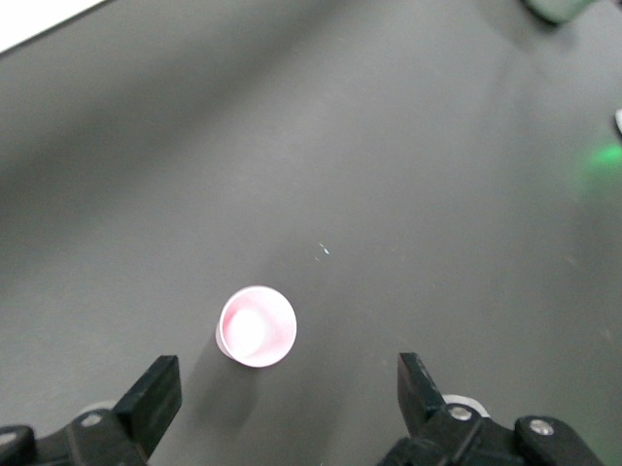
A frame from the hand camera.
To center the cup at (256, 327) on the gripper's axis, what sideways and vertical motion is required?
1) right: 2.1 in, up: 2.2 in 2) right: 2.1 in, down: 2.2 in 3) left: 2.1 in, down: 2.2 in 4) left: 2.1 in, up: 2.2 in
3)
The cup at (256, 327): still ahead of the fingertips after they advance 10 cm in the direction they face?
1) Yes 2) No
1)
